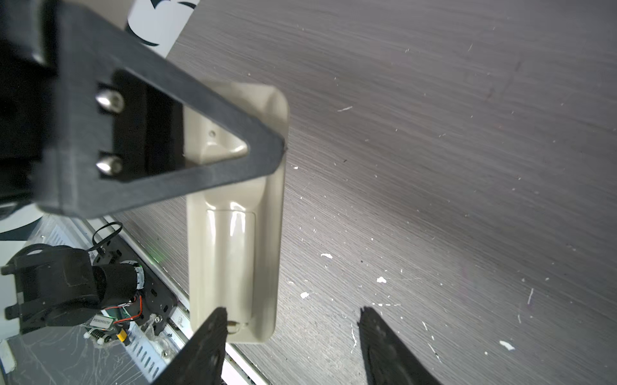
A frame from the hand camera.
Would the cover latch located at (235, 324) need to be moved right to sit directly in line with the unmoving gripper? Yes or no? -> yes
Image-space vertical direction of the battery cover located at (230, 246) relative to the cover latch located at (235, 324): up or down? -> up
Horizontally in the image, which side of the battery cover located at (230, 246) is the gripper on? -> right
